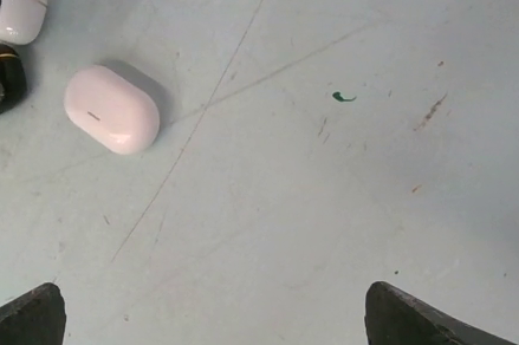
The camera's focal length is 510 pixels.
[request] How wide is the oblong case at [114, 109], for grasping purposes?
[reply] approximately 4.1 centimetres
[request] At what distance from the camera does the rounded case at [10, 5] appear?
[reply] approximately 32.5 centimetres
[request] Find the real distance, not the image one, between the oblong case at [114, 109] and the rounded case at [10, 5].
[reply] approximately 10.5 centimetres
